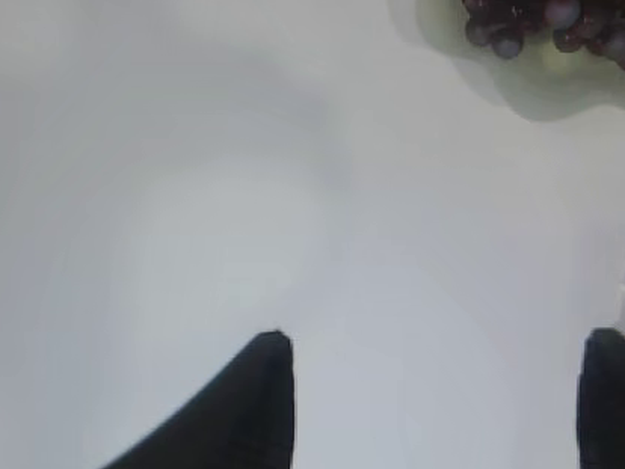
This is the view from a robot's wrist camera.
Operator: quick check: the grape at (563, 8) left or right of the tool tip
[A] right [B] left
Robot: A
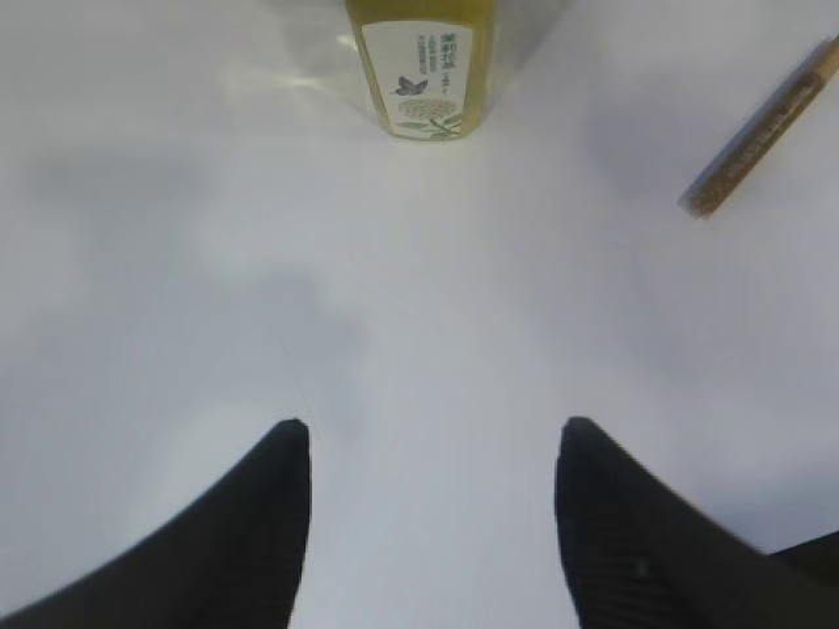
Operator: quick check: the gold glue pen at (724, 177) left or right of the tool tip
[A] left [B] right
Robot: B
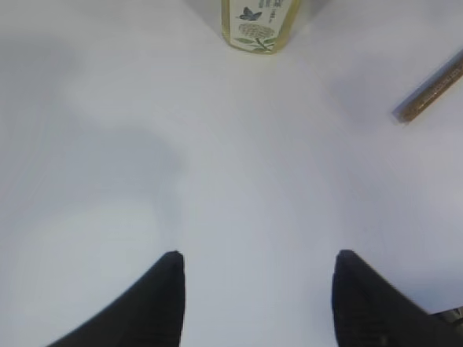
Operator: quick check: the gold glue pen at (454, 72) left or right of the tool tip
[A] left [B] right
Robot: B
